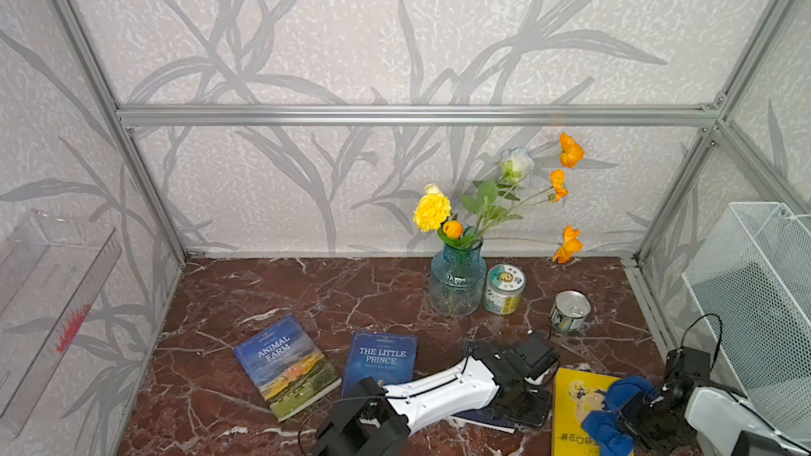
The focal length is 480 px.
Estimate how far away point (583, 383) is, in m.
0.98
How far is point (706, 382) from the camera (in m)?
0.67
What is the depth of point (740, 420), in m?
0.54
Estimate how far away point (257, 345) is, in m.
1.05
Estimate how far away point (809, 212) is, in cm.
77.9
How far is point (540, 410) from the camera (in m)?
0.84
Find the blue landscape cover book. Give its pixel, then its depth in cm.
(283, 361), 102.1 cm
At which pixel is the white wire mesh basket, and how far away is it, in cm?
(744, 277), 94.6 cm
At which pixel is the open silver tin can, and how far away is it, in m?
(572, 308), 1.058 m
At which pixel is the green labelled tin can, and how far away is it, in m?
(505, 282), 1.067 m
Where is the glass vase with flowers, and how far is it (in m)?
(458, 275), 1.046 m
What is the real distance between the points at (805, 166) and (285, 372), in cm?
99.6
